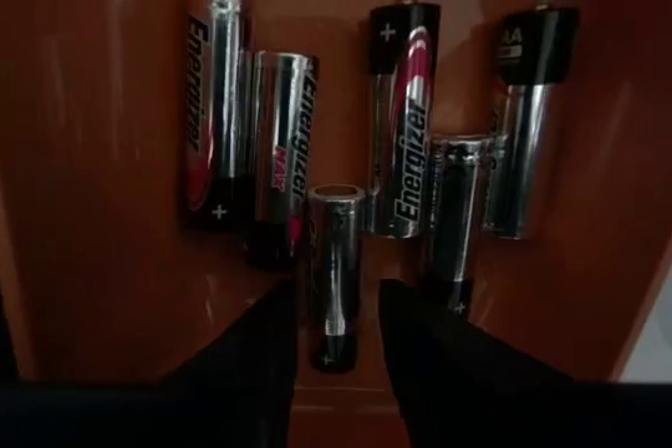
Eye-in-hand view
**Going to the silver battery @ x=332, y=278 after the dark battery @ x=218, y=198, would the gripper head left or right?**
right

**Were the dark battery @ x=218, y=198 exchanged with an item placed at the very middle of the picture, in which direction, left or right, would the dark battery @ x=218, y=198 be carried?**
right

